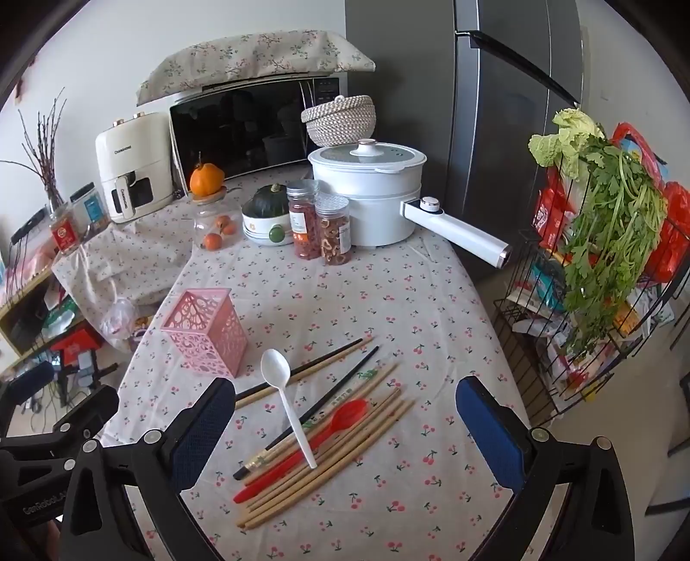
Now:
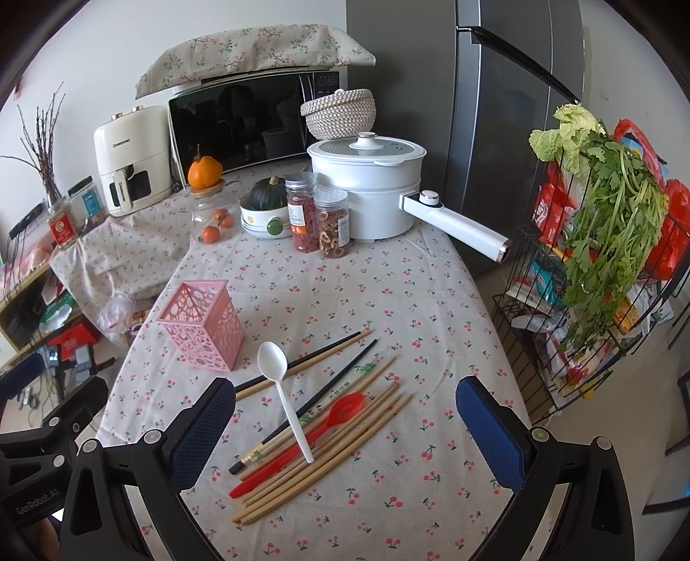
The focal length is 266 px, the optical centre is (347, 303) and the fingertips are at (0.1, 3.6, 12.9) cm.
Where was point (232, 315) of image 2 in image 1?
[235, 322]
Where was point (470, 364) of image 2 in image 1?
[471, 370]
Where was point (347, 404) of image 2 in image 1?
[349, 410]
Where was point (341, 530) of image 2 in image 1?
[344, 533]
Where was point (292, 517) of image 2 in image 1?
[296, 522]
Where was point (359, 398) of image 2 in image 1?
[361, 404]
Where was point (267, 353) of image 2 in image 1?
[270, 360]
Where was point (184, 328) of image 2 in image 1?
[188, 336]
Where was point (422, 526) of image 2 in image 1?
[424, 530]
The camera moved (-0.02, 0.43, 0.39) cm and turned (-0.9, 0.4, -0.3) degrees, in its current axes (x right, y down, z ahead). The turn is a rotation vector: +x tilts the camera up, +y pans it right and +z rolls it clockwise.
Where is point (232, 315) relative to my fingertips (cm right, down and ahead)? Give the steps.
Match in image 1: (235, 322)
Lens distortion: small
Without the rotation = (235, 322) rotated by (0.9, -0.4, 0.3) degrees = (233, 317)
Parallax in y = 317 - 315 = 2 px, too small to triangulate
Estimated depth ≈ 32.3 cm
Right of the camera ≈ -14.9 cm
Down from the camera ≈ 1.5 cm
Offset = (right, down, depth) - fingertips = (-14.9, 1.5, 32.3) - (0.1, 3.6, 12.9) = (-15.0, -2.1, 19.4) cm
Between the fingers? no
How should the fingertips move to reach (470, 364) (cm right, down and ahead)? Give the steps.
Match in image 1: (471, 370)
Lens distortion: too large to triangulate
Estimated depth ≈ 31.4 cm
Right of the camera ≈ 16.1 cm
Down from the camera ≈ 7.9 cm
Offset = (right, down, depth) - fingertips = (16.1, 7.9, 31.4) - (0.1, 3.6, 12.9) = (16.0, 4.3, 18.5) cm
Between the fingers? no
